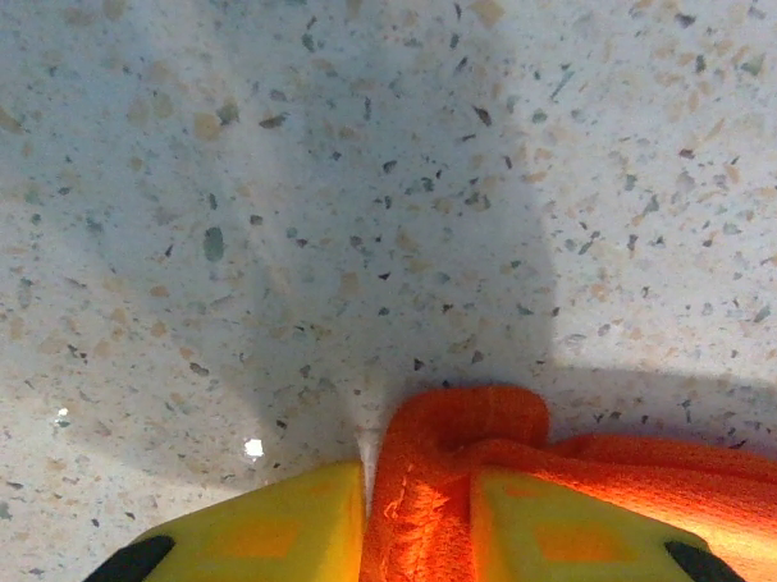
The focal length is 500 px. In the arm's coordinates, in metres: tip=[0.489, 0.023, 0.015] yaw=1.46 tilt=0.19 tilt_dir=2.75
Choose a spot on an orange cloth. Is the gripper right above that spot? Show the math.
Orange cloth: at (752, 505)
Going straight down, the gripper lands at: (416, 489)
Gap right in the picture ~ 0.057 m
Gap up in the picture ~ 0.002 m
Picture right, in the arm's axes = (cos(yaw), sin(yaw)) = (cos(1.46), sin(1.46)) = (0.111, 0.994)
Picture up, in the arm's axes = (-sin(yaw), cos(yaw)) = (-0.994, 0.111)
Move = gap right * picture right + gap up * picture up = 0.057 * (0.111, 0.994) + 0.002 * (-0.994, 0.111) = (0.004, 0.057) m
New position = tip + move = (0.489, 0.023) + (0.004, 0.057) = (0.493, 0.080) m
Distance to move = sqrt(0.004**2 + 0.057**2) = 0.057 m
Lined up (within 0.02 m)? 0.057 >= 0.02, so no
